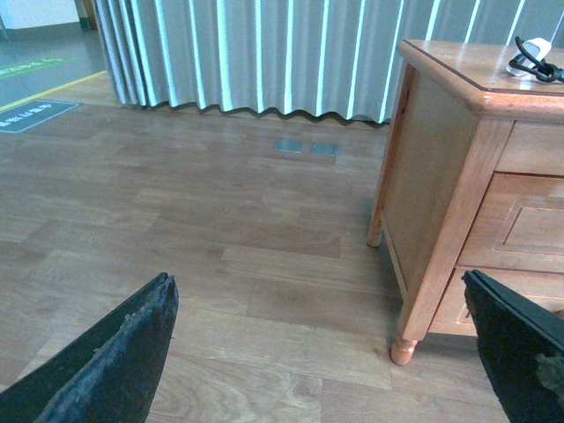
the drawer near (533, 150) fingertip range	427 mm
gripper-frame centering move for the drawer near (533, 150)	284 mm to the right, 69 mm down
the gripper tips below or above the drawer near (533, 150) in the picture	below
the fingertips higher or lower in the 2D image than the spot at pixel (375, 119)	lower
